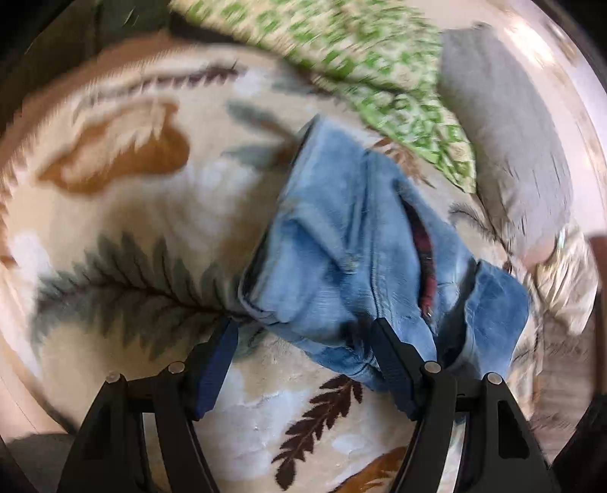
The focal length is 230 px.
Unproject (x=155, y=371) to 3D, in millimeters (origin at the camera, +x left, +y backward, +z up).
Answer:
(83, -102, -63)

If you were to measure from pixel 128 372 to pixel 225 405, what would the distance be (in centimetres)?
6.2

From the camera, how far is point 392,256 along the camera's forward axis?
0.145m

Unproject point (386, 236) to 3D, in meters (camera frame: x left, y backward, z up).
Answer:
(-0.055, -0.147, 0.016)

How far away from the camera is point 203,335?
0.409 ft

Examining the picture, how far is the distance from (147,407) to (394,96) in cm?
44.4

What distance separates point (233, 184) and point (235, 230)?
3.9 centimetres

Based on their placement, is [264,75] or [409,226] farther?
[264,75]

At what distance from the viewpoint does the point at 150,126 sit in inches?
5.13

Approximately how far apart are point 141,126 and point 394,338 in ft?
0.718

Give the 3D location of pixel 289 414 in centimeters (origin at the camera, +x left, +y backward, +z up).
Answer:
(0.9, -13.1, -10.3)

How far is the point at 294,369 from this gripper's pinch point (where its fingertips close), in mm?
39

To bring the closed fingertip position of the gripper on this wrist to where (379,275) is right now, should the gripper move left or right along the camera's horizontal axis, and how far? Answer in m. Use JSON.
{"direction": "right", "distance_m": 0.047}

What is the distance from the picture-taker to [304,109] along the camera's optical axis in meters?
0.244

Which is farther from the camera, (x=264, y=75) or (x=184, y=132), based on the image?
(x=264, y=75)

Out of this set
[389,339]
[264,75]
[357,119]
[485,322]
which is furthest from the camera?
[357,119]

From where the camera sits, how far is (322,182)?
12.5cm

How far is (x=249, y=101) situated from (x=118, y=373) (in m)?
0.279

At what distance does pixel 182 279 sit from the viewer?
128mm

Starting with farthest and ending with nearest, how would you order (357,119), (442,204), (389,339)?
1. (442,204)
2. (357,119)
3. (389,339)

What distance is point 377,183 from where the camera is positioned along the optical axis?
0.532 ft

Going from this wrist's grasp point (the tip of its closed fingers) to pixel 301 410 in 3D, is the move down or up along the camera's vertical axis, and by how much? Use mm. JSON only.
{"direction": "down", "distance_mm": 68}

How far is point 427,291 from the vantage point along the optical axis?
0.487 feet

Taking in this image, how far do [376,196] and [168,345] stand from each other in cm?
16.6

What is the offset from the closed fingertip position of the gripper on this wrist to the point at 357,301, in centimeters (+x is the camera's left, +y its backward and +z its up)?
(-3.0, 0.7, 1.3)

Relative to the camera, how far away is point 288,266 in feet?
0.317
